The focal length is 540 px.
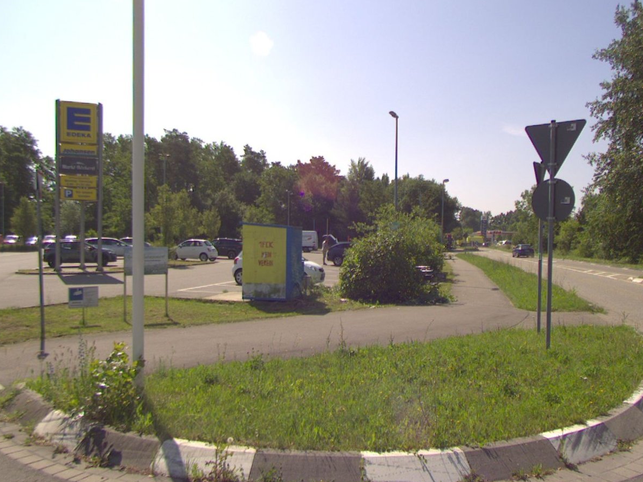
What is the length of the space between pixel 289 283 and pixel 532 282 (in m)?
11.0

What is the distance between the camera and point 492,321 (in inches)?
468

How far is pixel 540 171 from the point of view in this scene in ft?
30.4

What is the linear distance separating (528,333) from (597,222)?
40210 mm

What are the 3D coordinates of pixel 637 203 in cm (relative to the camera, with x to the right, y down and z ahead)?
(2489, -280, 4212)

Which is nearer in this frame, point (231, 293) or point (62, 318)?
point (62, 318)

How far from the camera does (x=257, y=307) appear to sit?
14134 millimetres

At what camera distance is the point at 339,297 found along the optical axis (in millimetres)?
17316

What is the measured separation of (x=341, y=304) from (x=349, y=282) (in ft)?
5.28

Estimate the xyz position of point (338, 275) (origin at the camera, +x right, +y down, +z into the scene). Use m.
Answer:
(0.57, 1.10, 17.60)

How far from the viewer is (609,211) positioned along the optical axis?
49175mm

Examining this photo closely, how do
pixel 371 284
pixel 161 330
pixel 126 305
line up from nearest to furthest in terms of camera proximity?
pixel 161 330, pixel 126 305, pixel 371 284

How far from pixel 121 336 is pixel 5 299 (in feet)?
25.3

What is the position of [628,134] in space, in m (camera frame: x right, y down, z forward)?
(23.85, -7.97, 41.78)

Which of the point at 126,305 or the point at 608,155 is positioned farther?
the point at 608,155

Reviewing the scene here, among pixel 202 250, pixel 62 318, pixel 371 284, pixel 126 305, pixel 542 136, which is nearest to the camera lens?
pixel 542 136

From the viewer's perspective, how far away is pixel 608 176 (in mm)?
40151

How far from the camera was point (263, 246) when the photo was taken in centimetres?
1493

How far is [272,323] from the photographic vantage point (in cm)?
1138

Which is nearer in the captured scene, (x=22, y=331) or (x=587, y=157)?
(x=22, y=331)

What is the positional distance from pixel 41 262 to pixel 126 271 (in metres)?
2.04

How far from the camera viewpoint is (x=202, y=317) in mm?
12298

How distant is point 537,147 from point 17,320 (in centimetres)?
1029
